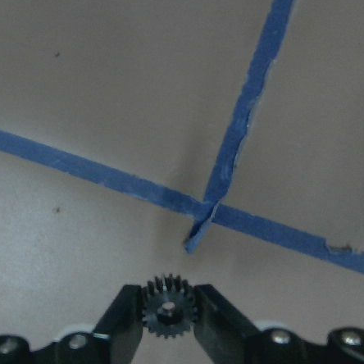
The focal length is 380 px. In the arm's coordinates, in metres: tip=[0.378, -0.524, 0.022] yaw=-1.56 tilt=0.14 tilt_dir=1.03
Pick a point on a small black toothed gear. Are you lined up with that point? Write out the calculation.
Small black toothed gear: at (165, 308)
Going straight down, the gripper lands at: (169, 285)
Gap right in the picture ≈ 0.000 m
Gap up in the picture ≈ 0.005 m, after correcting for the viewing angle (in raw pixels, the point is below the landing spot)
Picture right, in the arm's axes = (cos(yaw), sin(yaw)) = (cos(-1.56), sin(-1.56)) = (0.011, -1.000)
Picture up, in the arm's axes = (-sin(yaw), cos(yaw)) = (1.000, 0.011)
Move = gap right · picture right + gap up · picture up = 0.000 · (0.011, -1.000) + 0.005 · (1.000, 0.011) = (0.005, 0.000) m
New position = tip + move = (0.378, -0.524) + (0.005, 0.000) = (0.383, -0.524) m
Length of the move = √(0.005² + 0.000²) = 0.005 m
Lined up (within 0.02 m)? 0.005 < 0.02, so yes
